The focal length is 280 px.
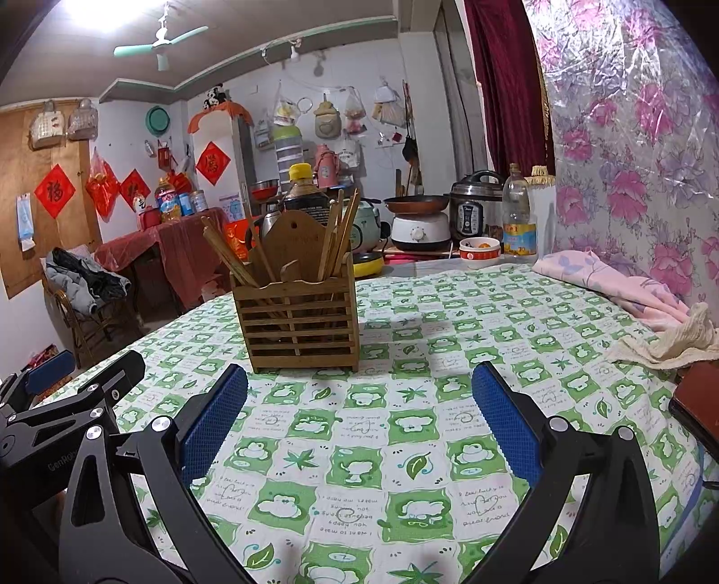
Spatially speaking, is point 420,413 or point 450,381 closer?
point 420,413

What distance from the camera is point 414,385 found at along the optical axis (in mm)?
281

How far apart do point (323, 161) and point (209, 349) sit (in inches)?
78.93

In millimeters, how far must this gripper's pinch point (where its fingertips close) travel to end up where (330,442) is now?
135

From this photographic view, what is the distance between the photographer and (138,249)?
1378 millimetres

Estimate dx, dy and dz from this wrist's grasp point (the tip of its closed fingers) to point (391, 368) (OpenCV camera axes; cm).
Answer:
(3.7, 6.1, 19.4)

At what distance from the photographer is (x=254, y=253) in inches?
14.05

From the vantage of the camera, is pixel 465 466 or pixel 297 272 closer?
pixel 465 466

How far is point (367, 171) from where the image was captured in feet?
7.881

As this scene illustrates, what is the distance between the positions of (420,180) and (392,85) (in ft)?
3.139

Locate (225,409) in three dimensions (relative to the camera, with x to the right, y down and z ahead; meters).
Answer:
(-0.045, 0.041, 0.078)

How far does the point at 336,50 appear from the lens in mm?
1930

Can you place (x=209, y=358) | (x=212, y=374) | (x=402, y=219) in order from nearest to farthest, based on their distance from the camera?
(x=212, y=374), (x=209, y=358), (x=402, y=219)

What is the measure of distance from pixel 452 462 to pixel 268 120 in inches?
116.28

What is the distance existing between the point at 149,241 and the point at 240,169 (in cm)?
123.6

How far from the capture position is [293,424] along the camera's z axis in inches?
9.48

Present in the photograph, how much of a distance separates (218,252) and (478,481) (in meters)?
0.338

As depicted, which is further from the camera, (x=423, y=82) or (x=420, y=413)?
(x=423, y=82)

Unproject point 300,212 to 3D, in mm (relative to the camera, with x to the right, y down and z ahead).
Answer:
(-76, -97, 343)

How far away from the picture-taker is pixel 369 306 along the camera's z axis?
0.537m

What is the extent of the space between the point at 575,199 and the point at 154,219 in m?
2.094

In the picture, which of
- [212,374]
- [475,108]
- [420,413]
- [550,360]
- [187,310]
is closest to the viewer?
[420,413]

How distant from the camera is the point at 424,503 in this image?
14.4cm

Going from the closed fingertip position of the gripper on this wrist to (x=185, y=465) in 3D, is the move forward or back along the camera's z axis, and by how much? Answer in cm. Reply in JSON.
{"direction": "back", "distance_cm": 8.1}

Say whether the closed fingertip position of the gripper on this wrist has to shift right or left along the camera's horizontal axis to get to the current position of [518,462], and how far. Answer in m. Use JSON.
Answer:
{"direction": "right", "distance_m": 0.042}

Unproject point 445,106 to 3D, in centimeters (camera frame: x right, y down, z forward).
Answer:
(71.7, -153.0, 189.2)

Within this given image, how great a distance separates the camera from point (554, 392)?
0.710ft
